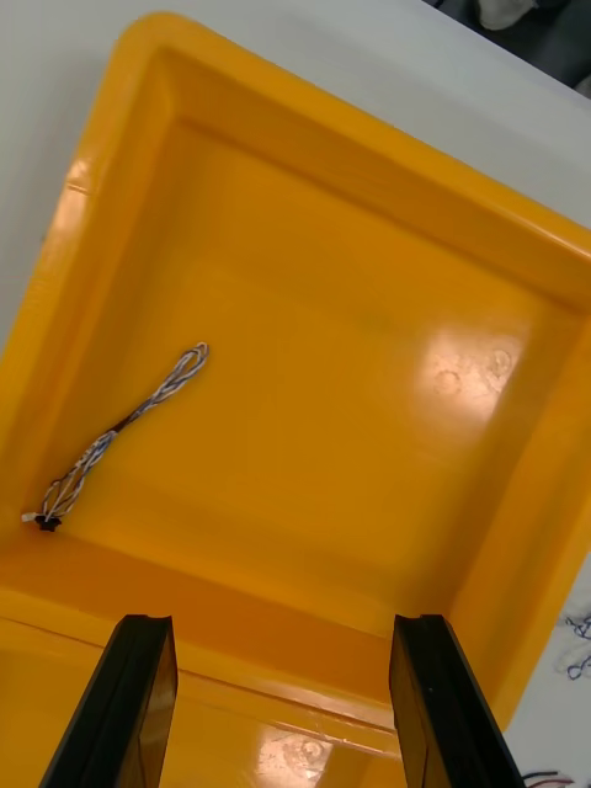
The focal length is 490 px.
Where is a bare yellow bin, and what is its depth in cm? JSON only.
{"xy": [388, 371], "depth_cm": 32.5}
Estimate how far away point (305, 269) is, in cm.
31.0
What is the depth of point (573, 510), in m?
0.31
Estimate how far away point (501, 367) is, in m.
0.34
